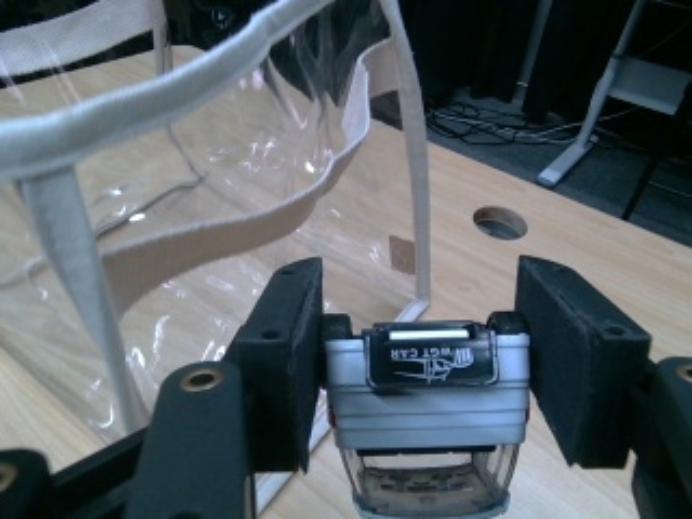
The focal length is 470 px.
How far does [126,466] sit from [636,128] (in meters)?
2.13

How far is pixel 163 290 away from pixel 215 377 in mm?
291

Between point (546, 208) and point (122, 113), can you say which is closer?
point (122, 113)

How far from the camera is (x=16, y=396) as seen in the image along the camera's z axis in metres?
0.28

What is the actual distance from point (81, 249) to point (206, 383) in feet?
0.19

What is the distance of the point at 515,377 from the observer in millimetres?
86

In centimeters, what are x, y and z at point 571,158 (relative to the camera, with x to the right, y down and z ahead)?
(84.8, -37.7, 170.0)

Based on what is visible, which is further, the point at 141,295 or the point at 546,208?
the point at 546,208

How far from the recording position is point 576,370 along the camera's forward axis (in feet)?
0.24

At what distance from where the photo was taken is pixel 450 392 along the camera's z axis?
86 mm

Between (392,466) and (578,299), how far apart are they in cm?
4.7

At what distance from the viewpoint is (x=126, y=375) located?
0.14 meters

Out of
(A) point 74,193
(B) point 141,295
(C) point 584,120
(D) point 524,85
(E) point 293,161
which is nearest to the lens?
(A) point 74,193

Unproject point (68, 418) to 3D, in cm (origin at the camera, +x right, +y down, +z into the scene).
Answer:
(-15.2, 8.7, 26.8)

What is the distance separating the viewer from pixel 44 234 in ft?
0.34

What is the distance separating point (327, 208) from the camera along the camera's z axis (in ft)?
1.37

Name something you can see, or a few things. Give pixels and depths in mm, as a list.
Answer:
- small silver-and-black case [424,398]: 87 mm

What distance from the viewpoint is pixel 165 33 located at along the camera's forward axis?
1.072ft
